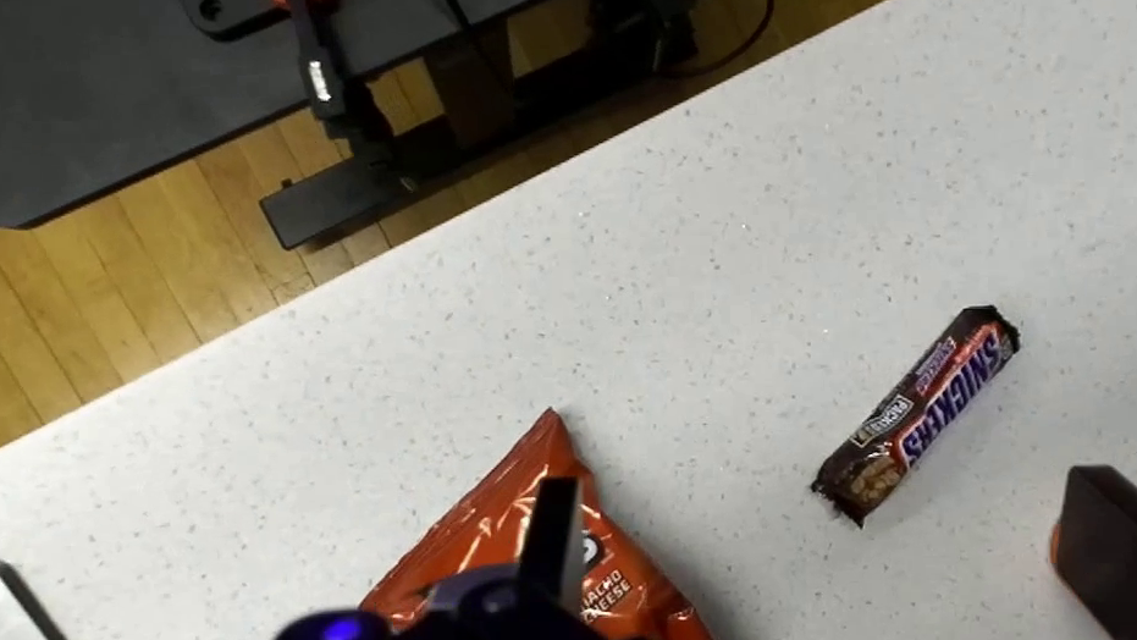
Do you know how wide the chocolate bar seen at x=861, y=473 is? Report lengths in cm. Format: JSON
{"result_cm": 3.4}
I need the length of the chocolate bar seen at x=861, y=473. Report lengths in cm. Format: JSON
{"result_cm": 12.5}
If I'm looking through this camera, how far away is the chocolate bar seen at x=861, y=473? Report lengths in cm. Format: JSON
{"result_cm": 43.8}
